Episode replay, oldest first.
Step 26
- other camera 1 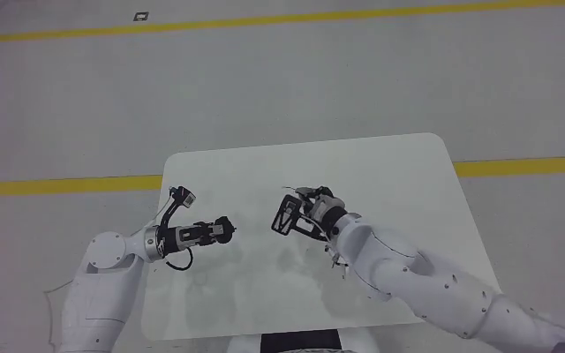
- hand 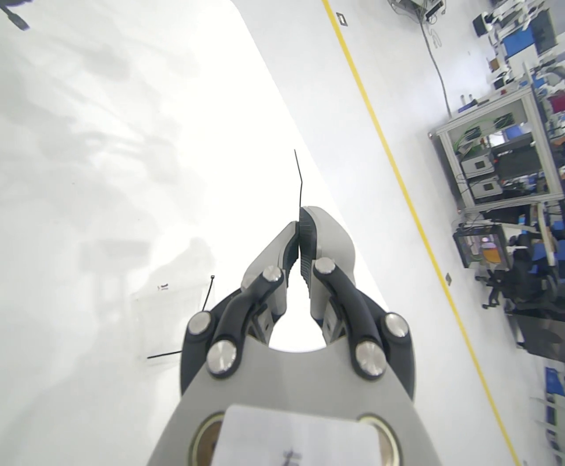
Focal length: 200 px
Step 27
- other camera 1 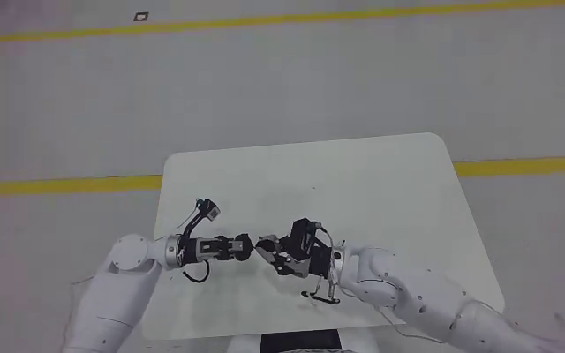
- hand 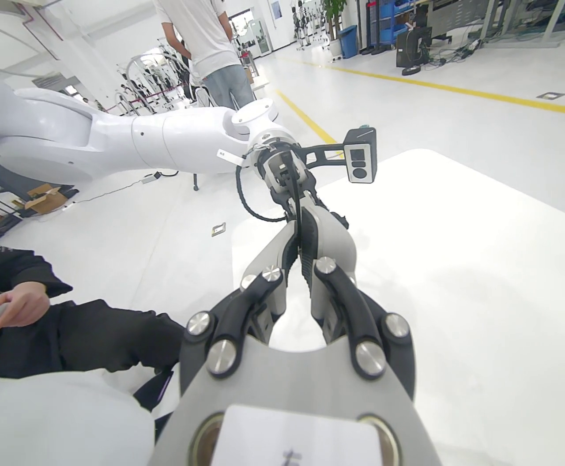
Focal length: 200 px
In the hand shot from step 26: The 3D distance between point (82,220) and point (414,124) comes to 3.01 metres.
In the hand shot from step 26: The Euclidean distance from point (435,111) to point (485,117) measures 0.75 metres.
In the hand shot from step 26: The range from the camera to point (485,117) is 2.24 metres.
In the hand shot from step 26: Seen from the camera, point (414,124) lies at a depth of 2.43 metres.
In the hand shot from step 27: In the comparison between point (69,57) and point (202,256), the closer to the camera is point (202,256).
